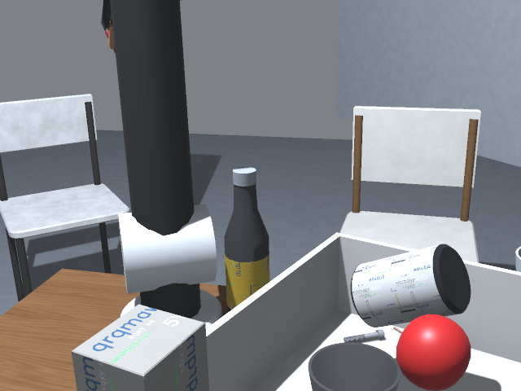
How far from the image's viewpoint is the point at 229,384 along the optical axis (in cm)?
64.8

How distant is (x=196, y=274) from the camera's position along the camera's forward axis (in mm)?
759

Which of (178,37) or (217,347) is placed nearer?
(217,347)

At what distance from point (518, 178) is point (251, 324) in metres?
3.790

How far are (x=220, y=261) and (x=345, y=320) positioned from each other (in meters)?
2.065

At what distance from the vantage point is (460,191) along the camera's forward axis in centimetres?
379.6

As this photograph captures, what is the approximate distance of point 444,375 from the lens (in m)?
0.563

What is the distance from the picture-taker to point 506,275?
2.345 ft

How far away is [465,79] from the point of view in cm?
456.8

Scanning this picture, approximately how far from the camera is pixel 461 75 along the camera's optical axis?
180.67 inches

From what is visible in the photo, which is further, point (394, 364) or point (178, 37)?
point (178, 37)

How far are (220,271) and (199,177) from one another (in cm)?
151.7

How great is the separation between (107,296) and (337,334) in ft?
1.206

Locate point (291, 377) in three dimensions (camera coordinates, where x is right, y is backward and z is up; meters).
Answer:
(0.038, -0.719, -0.221)

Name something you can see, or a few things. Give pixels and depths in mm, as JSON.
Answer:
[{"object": "can", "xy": [411, 286], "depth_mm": 608}]

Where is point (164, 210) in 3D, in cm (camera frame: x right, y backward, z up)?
(-11.9, -73.3, -1.9)

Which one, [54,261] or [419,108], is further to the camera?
[54,261]

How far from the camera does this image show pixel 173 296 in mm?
769
